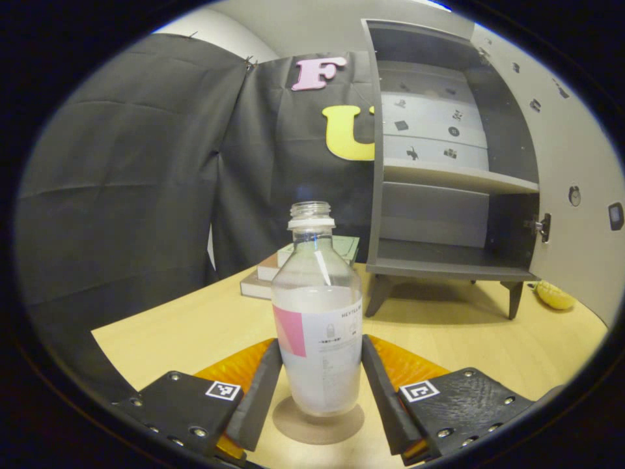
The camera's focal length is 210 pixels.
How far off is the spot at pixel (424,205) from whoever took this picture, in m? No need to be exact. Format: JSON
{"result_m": 0.53}

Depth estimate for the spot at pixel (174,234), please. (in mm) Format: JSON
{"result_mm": 773}

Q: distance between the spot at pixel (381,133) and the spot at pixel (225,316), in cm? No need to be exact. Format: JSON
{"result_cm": 51}

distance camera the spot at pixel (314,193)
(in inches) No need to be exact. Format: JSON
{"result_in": 34}

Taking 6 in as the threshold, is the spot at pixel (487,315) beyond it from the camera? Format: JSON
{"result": true}

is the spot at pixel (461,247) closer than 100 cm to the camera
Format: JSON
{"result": true}

